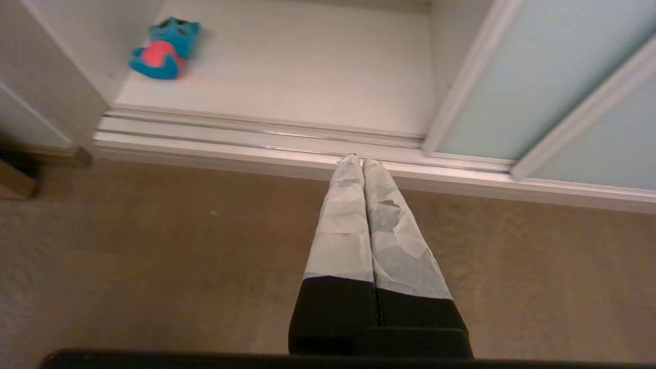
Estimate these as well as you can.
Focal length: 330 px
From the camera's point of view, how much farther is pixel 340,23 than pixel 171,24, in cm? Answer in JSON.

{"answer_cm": 14.6}

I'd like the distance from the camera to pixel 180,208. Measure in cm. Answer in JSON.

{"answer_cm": 73.9}

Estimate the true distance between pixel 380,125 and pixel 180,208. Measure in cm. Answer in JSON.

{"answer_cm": 49.1}

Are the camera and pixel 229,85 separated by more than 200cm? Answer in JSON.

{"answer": false}

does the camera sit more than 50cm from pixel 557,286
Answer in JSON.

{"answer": true}

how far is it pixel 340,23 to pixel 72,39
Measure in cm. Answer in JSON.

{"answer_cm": 61.2}

